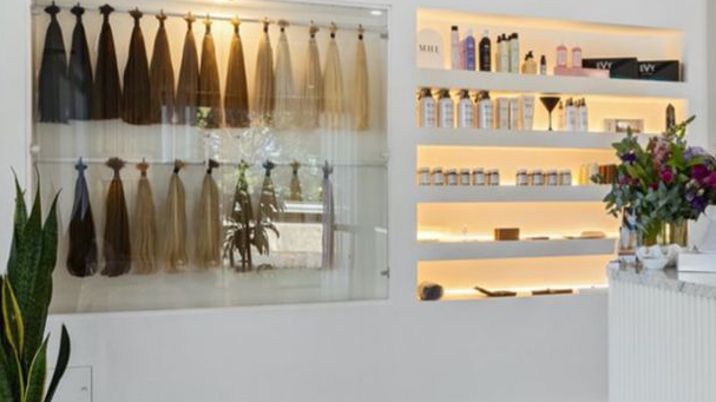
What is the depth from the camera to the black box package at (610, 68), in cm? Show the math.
Edge pixels: (581, 68), (638, 68)
Real size across the view: about 34.7 cm
Apparent size = 638 - 581 = 57 px
Focal length: about 730 px
Distance = focal length * real size / apparent size = 730 * 34.7 / 57 = 444.4 cm
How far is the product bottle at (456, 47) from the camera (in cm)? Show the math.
Edge pixels: (455, 24), (455, 70)
Real size across the view: about 25.6 cm
Apparent size = 70 - 24 = 46 px
Distance = focal length * real size / apparent size = 730 * 25.6 / 46 = 406.3 cm
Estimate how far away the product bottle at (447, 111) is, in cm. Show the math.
Edge pixels: (445, 88), (445, 128)
Real size across the view: about 22.1 cm
Apparent size = 128 - 88 = 40 px
Distance = focal length * real size / apparent size = 730 * 22.1 / 40 = 403.3 cm
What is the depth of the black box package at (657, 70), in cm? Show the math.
Edge pixels: (638, 70), (682, 70)
Real size across the view: about 27.4 cm
Apparent size = 682 - 638 = 44 px
Distance = focal length * real size / apparent size = 730 * 27.4 / 44 = 454.6 cm
